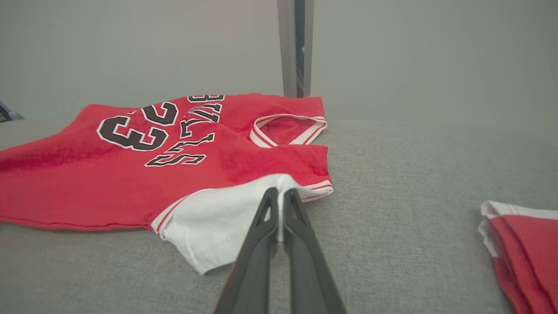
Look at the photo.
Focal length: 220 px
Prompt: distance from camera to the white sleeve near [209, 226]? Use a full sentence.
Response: Relative to the camera, the white sleeve near [209, 226] sits at a depth of 0.148 meters.

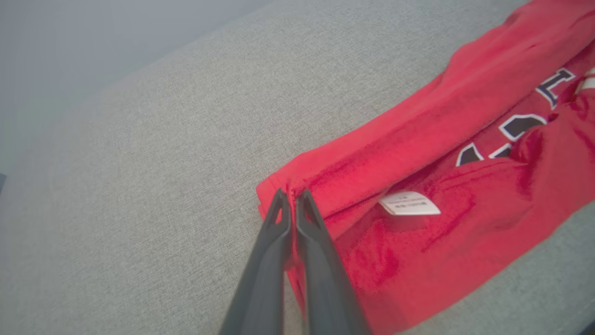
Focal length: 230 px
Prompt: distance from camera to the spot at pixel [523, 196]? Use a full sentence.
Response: Relative to the camera, the spot at pixel [523, 196] sits at a depth of 0.145 meters.

